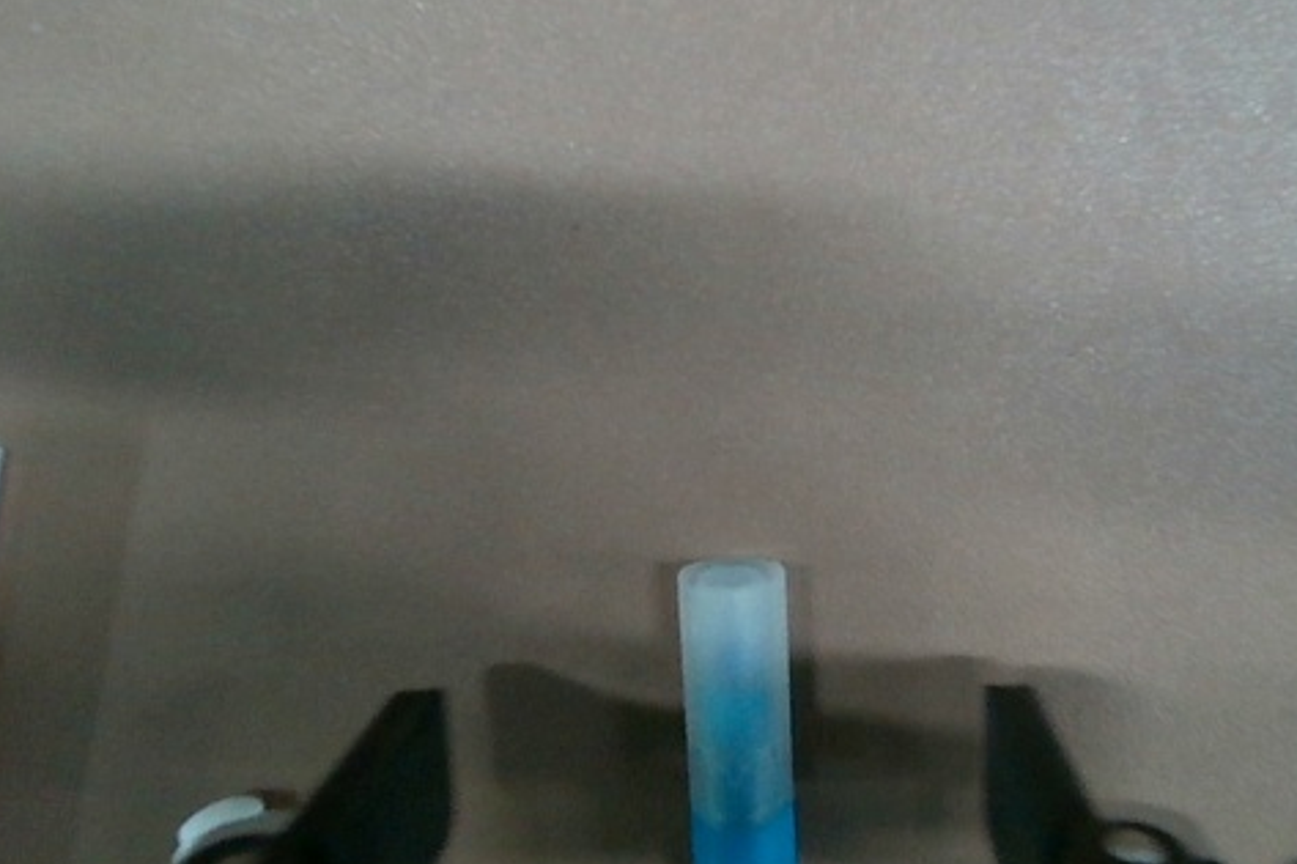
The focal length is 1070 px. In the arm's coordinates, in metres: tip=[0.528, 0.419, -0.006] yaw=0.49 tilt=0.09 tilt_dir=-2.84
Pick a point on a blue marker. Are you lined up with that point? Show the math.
Blue marker: at (738, 772)
Spot straight below the gripper: (715, 719)
Offset right in the image ≈ 0.007 m
Offset up in the image ≈ 0.003 m
Image right, in the arm's axes = (cos(yaw), sin(yaw)) = (cos(0.49), sin(0.49)) = (0.882, 0.471)
Image up, in the arm's axes = (-sin(yaw), cos(yaw)) = (-0.471, 0.882)
Move = offset right × image right + offset up × image up = 0.007 × (0.882, 0.471) + 0.003 × (-0.471, 0.882) = (0.005, 0.006) m
Target = tip + move = (0.528, 0.419) + (0.005, 0.006) = (0.533, 0.425) m
Length of the move = √(0.005² + 0.006²) = 0.008 m
Lined up (within 0.02 m)? 0.008 < 0.02, so yes
